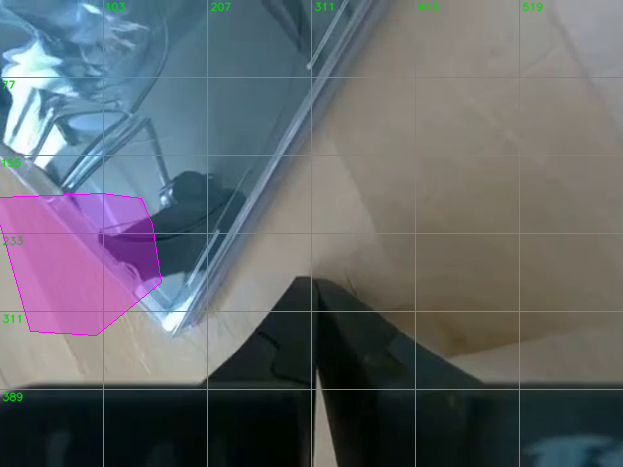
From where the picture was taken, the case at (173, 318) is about 126 millimetres away.
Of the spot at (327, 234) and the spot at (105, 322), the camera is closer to the spot at (327, 234).
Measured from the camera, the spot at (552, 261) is 83 millimetres away.
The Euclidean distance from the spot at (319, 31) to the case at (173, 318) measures 90 millimetres.
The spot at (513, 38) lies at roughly 77 millimetres from the camera.
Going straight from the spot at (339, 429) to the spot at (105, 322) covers 97 millimetres.
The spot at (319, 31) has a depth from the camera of 92 millimetres.
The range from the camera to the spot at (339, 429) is 84 millimetres.
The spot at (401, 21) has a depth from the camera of 84 millimetres.
